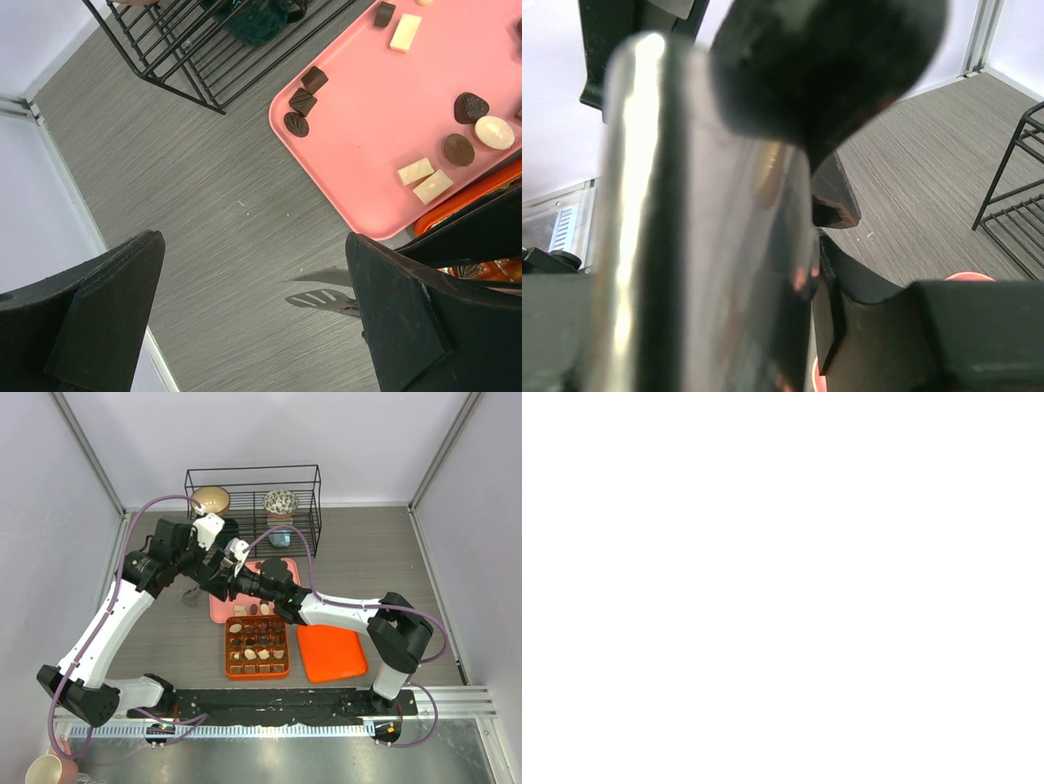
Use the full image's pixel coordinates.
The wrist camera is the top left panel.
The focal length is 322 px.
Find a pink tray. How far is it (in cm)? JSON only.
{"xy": [367, 147], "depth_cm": 37.6}
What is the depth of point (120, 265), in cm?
10.3
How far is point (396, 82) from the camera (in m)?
0.36
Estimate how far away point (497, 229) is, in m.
0.10
